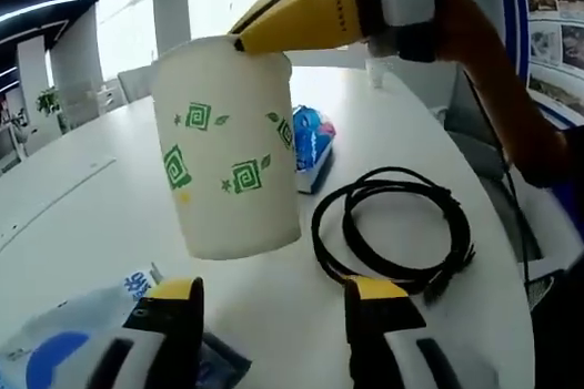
Prompt: Can you estimate how wide the paper cup at (221, 99) actually is?
Response: About 5.0 cm.

